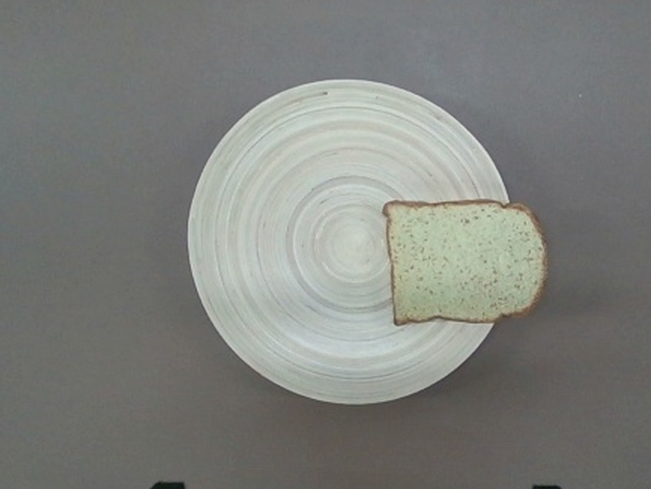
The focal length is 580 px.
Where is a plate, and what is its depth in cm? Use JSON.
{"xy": [289, 230], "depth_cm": 55.6}
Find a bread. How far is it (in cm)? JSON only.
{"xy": [469, 261], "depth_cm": 51.8}
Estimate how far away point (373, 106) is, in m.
0.512
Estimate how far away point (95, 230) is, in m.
0.575
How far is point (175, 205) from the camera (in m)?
0.569
